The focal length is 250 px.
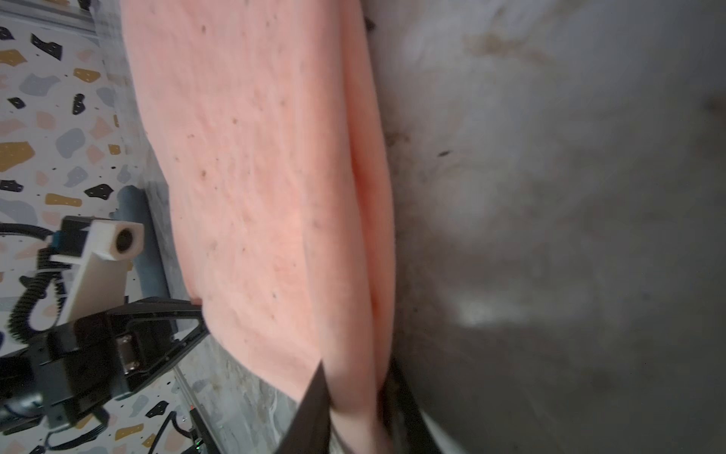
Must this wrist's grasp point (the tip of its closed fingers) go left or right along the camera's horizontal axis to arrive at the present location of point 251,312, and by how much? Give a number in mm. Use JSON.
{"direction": "left", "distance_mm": 51}

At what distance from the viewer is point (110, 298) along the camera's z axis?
0.224 m

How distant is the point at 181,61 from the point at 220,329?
14.7 cm

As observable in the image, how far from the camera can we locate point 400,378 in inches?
3.18

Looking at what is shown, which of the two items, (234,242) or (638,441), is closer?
(638,441)

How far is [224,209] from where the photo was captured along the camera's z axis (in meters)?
0.121

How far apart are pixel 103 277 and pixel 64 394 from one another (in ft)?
0.262

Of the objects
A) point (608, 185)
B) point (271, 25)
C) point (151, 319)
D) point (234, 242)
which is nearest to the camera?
point (608, 185)

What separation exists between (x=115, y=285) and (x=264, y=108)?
0.251 m

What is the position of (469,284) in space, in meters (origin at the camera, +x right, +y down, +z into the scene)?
(0.030, 0.015, 0.068)

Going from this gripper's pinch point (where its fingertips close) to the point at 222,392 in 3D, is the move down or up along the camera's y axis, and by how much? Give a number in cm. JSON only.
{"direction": "down", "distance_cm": 13.1}

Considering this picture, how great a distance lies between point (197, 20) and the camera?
0.330ft

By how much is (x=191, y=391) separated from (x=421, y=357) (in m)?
0.573

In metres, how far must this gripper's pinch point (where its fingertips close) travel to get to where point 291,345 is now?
0.030

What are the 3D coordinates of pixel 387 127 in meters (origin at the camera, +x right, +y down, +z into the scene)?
(0.009, -0.027, 0.075)

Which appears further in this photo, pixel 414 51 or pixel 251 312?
pixel 251 312

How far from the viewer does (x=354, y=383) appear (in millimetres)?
68

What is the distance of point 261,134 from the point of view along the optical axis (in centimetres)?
8.7

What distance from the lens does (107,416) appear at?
0.569m

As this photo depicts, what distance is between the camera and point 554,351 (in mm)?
57

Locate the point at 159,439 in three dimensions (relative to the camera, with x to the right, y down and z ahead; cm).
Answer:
(-48.8, 49.6, 62.7)

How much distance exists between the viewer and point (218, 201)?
0.408ft

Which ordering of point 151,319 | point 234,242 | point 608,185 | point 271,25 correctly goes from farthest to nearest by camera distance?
point 151,319, point 234,242, point 271,25, point 608,185

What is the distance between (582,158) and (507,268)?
2.6 cm

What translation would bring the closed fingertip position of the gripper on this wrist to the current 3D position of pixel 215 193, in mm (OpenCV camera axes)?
(-68, -64, 30)

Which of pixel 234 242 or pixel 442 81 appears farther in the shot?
pixel 234 242
